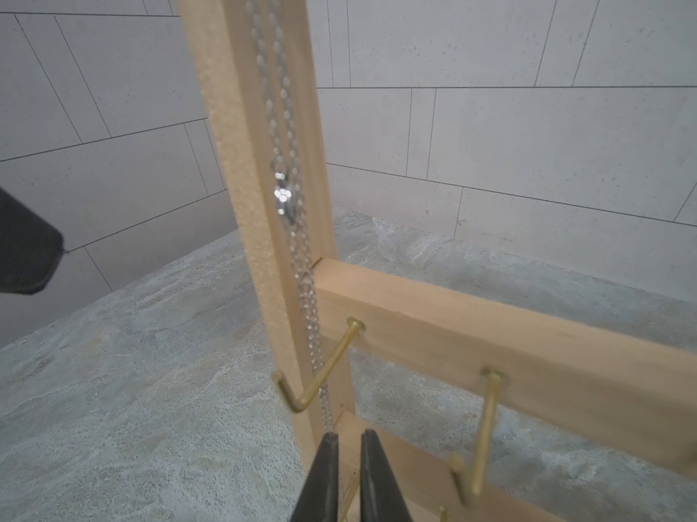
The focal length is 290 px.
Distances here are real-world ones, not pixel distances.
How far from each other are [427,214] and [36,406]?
1.781 ft

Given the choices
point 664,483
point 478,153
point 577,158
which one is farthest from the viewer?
point 478,153

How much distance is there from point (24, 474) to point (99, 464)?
0.06 metres

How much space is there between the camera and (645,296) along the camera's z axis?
0.34 m

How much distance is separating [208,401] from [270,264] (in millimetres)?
254

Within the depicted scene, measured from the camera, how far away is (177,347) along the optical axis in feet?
1.08

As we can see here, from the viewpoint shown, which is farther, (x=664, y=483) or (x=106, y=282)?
(x=106, y=282)

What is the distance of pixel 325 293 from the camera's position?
0.299 ft

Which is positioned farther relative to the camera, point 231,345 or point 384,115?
point 384,115

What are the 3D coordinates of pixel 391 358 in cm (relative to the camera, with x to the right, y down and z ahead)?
(1.4, 3.0, 9.3)

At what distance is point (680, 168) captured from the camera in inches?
12.02

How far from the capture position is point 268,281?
84mm

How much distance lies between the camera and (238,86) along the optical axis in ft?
0.20

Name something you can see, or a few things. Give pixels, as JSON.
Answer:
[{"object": "necklace", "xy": [289, 198]}]

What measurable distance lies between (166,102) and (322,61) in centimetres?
26.7

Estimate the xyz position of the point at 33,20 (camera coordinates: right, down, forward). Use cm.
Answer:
(-38.4, -27.4, 37.2)

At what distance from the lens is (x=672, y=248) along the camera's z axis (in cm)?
32.9

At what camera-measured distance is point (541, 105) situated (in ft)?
1.18
